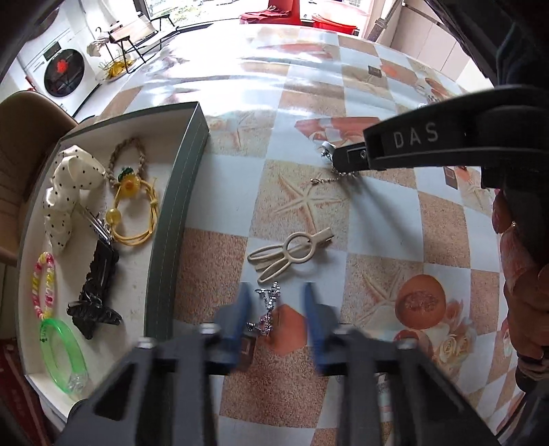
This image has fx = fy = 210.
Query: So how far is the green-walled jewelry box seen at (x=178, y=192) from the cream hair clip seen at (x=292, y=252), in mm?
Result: 82 mm
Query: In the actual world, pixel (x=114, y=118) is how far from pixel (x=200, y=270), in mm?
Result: 169 mm
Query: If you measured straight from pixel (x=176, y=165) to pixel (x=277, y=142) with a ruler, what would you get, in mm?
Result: 84 mm
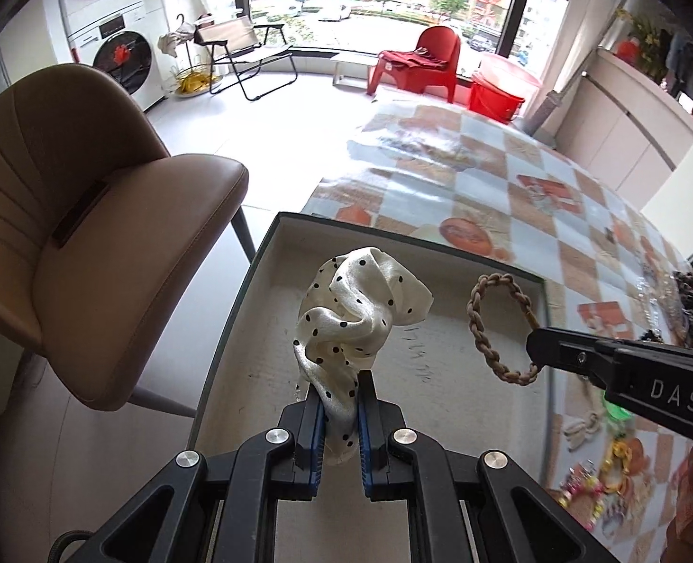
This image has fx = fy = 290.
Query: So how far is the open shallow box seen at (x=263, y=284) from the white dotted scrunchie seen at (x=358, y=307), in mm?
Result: 108 mm
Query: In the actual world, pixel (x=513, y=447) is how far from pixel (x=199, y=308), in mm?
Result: 852 mm
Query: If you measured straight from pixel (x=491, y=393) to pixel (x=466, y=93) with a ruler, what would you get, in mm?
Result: 1980 mm
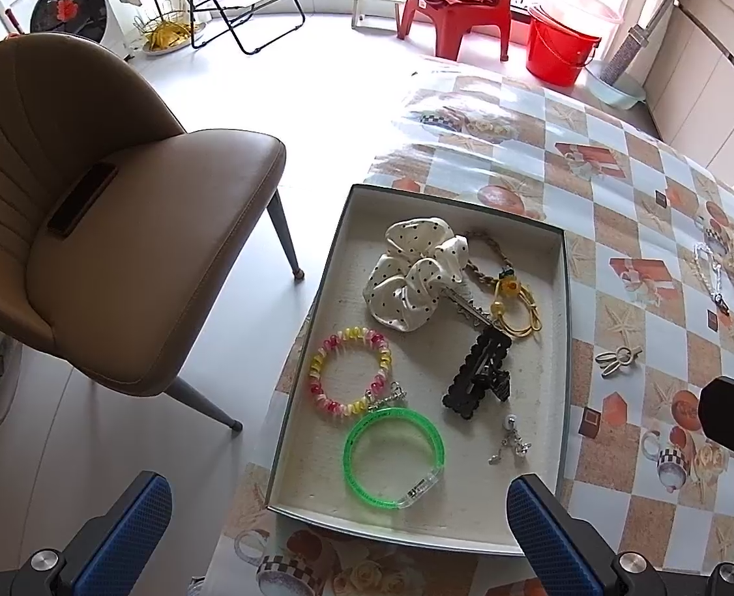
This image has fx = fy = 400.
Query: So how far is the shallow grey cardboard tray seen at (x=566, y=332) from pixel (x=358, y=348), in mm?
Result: 177 mm
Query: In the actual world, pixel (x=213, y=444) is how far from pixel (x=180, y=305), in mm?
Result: 477 mm
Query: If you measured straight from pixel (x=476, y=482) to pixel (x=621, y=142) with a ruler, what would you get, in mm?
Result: 514 mm
